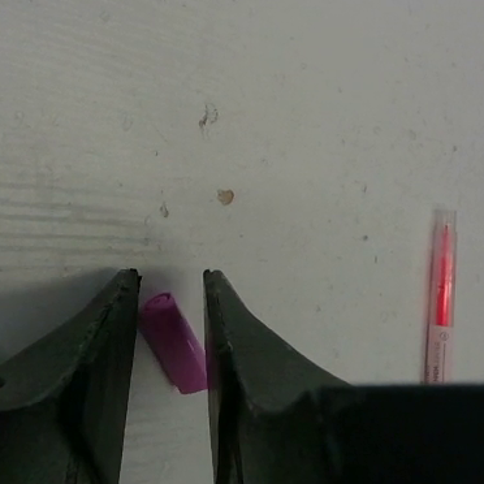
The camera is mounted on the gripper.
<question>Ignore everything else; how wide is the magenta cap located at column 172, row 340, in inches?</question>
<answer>Just about 0.5 in.</answer>
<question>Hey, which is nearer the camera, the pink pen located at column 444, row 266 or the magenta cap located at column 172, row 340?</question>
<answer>Closer: the magenta cap</answer>
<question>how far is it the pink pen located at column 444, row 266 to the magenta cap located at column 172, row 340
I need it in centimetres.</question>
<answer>The distance is about 14.1 cm.</answer>
